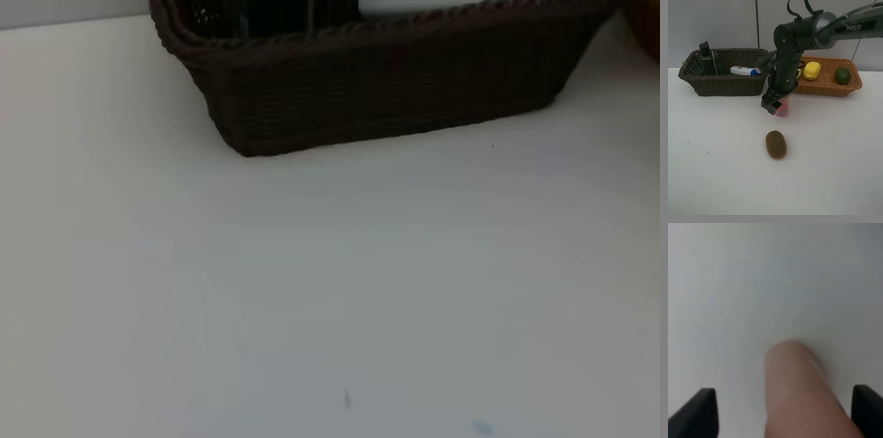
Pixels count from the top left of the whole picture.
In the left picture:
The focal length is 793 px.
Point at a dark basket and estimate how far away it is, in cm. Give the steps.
Location: (390, 80)
Edge pixels: (189, 72), (571, 72)
Apparent size = 571 - 189 = 382 px
Physical size: about 25.4 cm
Distance = focal length * physical size / apparent size = 793 * 25.4 / 382 = 52.7 cm
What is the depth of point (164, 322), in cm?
46.3
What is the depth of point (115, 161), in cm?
54.0
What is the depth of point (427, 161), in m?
0.545
